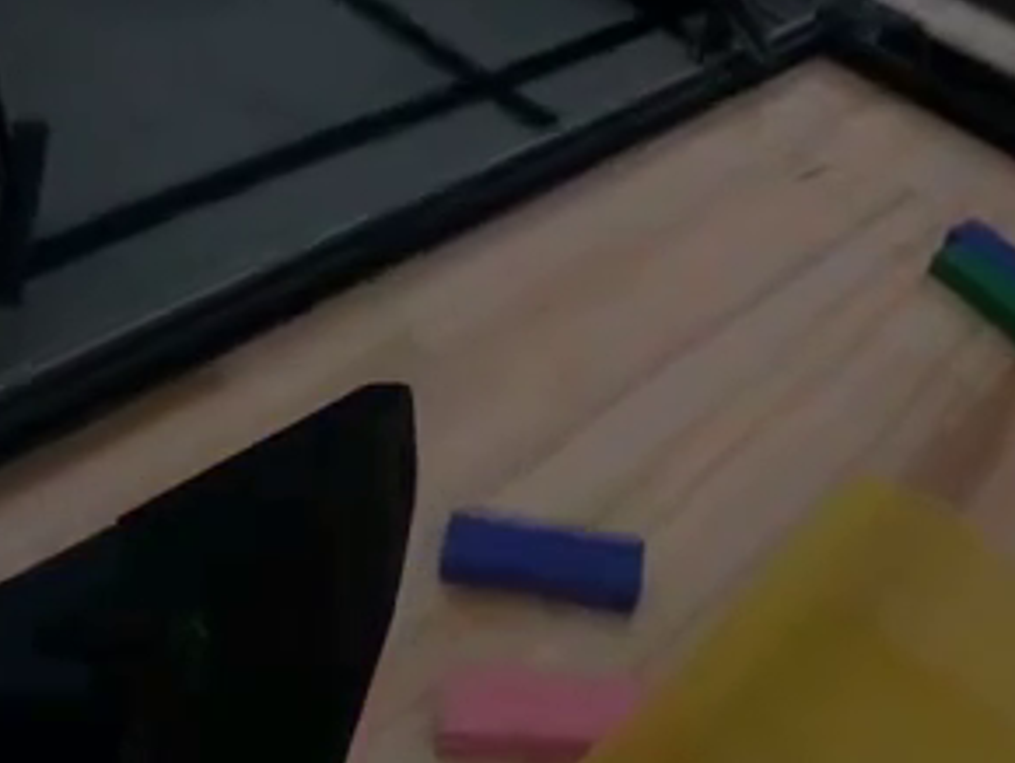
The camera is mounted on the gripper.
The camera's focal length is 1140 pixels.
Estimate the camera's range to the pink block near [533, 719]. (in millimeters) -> 382
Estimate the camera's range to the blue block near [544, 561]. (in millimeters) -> 429
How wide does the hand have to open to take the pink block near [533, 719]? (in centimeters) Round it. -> 3
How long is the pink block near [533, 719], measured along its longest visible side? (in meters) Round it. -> 0.06
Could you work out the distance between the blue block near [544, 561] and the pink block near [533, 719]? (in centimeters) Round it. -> 6
